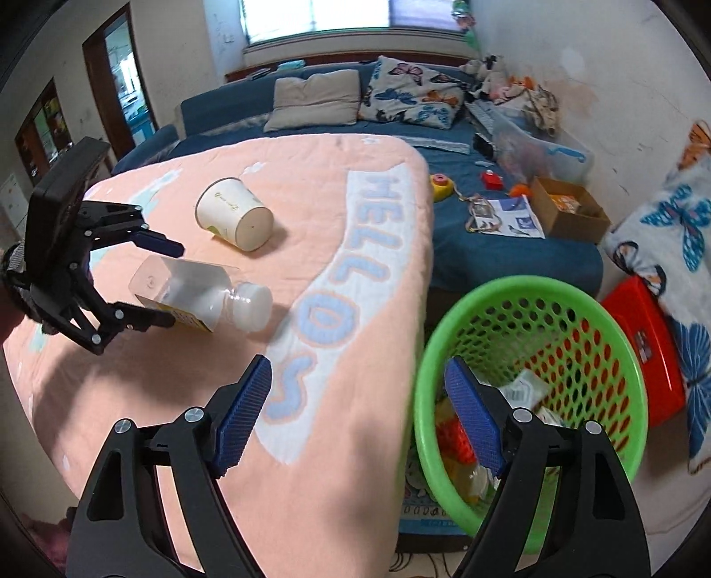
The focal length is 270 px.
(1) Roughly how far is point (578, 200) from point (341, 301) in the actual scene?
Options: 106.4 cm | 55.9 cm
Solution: 106.4 cm
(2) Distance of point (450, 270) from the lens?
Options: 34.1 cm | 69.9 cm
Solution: 69.9 cm
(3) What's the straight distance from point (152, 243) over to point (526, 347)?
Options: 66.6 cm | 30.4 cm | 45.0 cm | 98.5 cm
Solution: 45.0 cm
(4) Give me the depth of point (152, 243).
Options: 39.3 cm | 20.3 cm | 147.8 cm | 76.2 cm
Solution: 20.3 cm
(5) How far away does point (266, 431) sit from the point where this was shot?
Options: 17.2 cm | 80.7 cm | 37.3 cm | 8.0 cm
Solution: 17.2 cm
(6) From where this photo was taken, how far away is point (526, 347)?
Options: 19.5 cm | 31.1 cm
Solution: 31.1 cm
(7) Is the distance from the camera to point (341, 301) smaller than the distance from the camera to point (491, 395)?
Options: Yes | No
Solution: No
